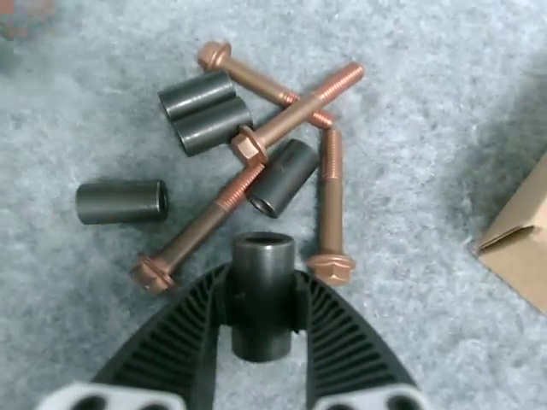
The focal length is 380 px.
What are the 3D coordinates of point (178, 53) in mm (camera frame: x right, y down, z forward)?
(-56, -81, 205)

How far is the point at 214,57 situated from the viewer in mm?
186

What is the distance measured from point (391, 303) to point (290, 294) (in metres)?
0.06

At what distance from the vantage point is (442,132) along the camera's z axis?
199mm

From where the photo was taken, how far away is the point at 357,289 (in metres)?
0.17

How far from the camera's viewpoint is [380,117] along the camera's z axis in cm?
19.9

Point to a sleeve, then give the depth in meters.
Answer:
[262, 256], 0.116 meters

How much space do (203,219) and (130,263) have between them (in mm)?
36

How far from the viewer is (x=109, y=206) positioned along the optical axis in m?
0.16

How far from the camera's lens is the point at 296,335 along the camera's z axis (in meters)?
0.16

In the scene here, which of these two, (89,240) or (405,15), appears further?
(405,15)

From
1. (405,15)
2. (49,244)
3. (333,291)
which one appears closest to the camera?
(333,291)

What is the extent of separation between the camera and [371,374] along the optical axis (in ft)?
0.28

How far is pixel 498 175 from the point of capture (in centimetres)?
19.2

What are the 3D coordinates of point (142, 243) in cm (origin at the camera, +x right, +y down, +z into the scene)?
(-6.1, 1.6, 16.6)

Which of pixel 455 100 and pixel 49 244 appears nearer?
pixel 49 244

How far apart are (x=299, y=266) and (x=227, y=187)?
0.05m
